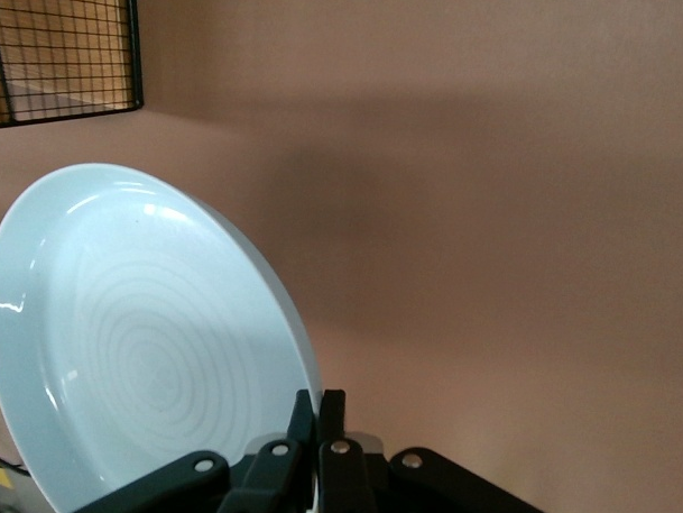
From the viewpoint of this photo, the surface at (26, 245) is 180mm away.
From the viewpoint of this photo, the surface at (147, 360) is 177mm away.
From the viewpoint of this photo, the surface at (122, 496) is 98mm away.
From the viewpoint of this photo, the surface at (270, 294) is 145mm away.
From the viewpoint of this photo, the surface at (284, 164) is 455mm away.
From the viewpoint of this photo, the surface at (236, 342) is 160mm away.
